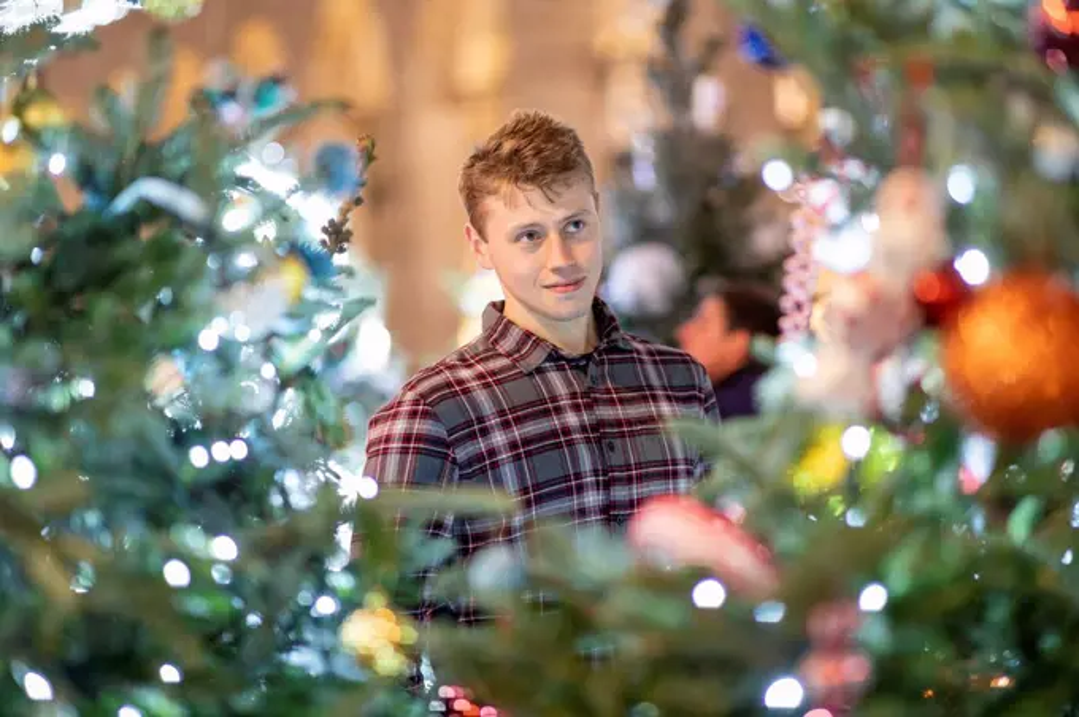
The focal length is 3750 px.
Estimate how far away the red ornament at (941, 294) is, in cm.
371.0
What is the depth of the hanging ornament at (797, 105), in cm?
1198.9
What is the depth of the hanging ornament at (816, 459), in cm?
384.7
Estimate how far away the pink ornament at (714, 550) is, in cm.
367.3
